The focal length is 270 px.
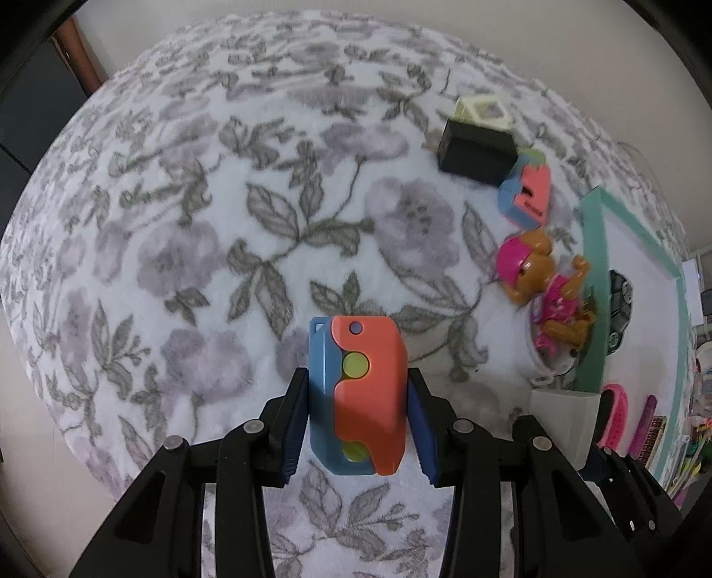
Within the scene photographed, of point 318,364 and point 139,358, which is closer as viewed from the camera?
point 318,364

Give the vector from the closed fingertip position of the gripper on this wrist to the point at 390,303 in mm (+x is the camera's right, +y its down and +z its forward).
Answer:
(21, -36, 29)

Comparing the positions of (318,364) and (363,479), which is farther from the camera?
(363,479)

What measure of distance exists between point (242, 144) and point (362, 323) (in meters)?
0.181

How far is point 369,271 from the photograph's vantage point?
16.3 cm

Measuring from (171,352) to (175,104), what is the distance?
0.277m

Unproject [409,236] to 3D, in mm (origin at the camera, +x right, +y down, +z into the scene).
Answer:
(35, -44, 169)

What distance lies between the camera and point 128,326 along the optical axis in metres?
0.147

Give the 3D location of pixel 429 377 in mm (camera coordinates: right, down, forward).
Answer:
(43, 42, 153)

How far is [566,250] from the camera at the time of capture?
0.177 m

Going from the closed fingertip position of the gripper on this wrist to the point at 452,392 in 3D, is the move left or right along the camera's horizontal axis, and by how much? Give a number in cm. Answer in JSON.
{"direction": "right", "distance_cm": 5.9}

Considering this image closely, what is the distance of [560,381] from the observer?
0.155 m

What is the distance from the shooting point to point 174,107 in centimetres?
19.3

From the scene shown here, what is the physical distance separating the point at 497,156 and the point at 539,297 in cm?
10.0

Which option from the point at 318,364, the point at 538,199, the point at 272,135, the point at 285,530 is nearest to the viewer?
the point at 318,364

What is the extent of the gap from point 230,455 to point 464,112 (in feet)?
0.880

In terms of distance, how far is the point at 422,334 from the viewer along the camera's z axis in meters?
0.157

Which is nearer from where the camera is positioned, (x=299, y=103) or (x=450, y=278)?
(x=450, y=278)

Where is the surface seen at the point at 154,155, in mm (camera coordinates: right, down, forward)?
(-190, -143, 177)

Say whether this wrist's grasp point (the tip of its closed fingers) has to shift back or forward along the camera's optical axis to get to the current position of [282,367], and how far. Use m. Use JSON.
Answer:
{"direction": "forward", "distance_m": 0.019}

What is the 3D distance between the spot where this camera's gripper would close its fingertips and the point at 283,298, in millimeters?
63

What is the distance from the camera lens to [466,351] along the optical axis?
15.7cm

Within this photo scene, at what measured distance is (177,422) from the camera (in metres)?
0.137

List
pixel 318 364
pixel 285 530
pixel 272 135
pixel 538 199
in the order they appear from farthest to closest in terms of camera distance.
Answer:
pixel 272 135 → pixel 538 199 → pixel 285 530 → pixel 318 364

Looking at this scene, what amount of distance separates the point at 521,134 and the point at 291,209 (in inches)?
9.52

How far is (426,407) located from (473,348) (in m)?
0.087

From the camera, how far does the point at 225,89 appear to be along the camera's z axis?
198 millimetres
